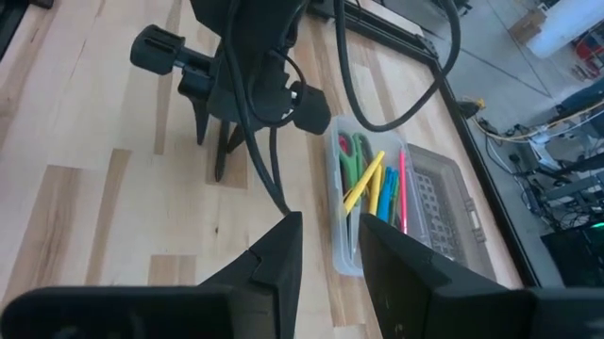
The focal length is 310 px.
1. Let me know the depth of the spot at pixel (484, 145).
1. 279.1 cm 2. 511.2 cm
1.
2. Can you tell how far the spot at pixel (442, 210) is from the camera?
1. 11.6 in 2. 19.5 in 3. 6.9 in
2.
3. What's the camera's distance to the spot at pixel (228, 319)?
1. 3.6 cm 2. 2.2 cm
1.
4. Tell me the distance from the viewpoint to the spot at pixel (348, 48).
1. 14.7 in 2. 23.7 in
2.
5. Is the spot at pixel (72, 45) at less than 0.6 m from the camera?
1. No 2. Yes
2.
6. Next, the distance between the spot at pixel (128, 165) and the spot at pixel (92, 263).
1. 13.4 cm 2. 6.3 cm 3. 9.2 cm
3.
